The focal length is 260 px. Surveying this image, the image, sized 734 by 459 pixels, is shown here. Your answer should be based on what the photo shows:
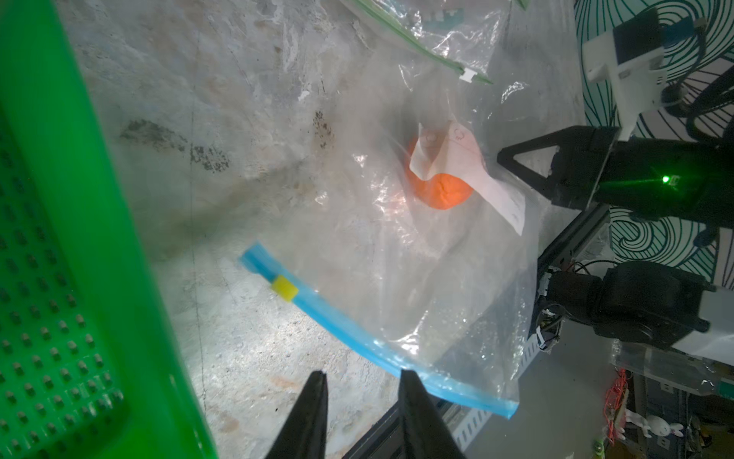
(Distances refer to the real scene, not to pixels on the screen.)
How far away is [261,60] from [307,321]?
0.187 m

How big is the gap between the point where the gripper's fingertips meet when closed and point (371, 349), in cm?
15.1

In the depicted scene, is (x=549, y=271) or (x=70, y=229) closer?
(x=70, y=229)

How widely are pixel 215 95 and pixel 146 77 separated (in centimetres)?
3.5

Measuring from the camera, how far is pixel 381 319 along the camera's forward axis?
0.248 meters

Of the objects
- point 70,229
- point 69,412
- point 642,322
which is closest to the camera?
point 70,229

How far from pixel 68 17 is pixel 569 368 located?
2.302ft

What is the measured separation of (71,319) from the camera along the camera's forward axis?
0.458ft

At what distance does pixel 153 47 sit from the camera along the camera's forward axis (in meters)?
0.153

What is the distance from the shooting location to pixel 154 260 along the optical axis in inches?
6.26

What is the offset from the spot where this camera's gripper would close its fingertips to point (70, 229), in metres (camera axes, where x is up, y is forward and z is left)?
(0.052, -0.011, 0.097)

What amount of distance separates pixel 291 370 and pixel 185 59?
216 mm

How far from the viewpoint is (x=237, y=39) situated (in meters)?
0.175

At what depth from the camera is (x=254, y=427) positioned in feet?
0.635

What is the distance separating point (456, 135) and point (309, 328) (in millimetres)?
188

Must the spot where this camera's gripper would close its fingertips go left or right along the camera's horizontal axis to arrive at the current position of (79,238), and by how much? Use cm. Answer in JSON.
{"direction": "left", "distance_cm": 9.4}

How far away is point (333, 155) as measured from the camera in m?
0.215

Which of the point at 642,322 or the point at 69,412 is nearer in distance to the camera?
the point at 69,412

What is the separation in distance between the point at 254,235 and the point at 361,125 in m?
0.126

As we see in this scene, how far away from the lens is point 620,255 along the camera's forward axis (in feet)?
1.841

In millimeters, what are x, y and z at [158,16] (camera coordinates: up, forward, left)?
(121, 153, 122)

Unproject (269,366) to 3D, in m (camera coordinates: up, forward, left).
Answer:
(-0.096, 0.197, 0.072)

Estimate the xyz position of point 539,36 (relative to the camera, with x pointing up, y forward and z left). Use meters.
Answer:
(0.261, 0.366, -0.251)

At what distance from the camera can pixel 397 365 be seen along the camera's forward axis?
25.3cm

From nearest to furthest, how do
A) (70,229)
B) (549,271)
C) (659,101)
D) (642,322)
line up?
1. (70,229)
2. (659,101)
3. (642,322)
4. (549,271)

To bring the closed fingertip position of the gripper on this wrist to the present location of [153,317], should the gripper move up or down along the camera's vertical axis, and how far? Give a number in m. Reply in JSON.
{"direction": "up", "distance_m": 0.022}
